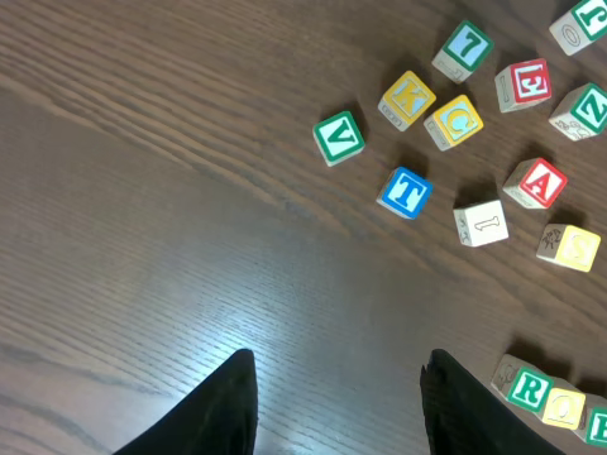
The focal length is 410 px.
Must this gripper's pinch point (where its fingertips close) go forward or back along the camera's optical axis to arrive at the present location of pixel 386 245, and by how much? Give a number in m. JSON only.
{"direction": "forward", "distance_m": 0.241}

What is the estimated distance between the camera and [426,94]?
30.0 cm

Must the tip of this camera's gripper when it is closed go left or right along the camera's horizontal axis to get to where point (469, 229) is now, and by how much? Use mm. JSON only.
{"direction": "right", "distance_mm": 120}

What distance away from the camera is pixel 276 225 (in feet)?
1.11

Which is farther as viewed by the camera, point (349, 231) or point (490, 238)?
point (349, 231)

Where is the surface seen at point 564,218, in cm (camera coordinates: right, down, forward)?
(22.0, -0.8, 32.8)

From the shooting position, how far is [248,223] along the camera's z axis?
34.0 cm

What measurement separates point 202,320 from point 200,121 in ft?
0.53

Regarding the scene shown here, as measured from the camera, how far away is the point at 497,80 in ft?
1.05

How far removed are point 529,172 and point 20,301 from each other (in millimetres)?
417

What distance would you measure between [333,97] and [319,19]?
64 mm

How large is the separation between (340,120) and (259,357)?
0.20 m

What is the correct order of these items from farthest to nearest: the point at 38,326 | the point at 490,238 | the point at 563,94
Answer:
the point at 38,326, the point at 563,94, the point at 490,238

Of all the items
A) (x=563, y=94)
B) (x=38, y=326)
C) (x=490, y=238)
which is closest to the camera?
(x=490, y=238)

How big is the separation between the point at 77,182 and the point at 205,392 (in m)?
0.32

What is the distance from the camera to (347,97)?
332 millimetres

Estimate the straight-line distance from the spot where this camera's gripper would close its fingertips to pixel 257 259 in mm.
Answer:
250

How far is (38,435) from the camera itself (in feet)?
1.17

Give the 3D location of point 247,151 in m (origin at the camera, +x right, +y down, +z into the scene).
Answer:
(-0.045, -0.062, 0.337)

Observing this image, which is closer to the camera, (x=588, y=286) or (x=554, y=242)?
(x=554, y=242)

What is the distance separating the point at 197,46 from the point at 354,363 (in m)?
0.29

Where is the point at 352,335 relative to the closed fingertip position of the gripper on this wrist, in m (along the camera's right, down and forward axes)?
(0.034, 0.056, 0.246)

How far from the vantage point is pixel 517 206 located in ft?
1.08

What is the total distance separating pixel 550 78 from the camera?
0.32 meters

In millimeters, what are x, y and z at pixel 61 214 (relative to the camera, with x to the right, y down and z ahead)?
(-194, -11, 346)

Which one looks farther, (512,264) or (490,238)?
(512,264)

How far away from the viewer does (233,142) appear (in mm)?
337
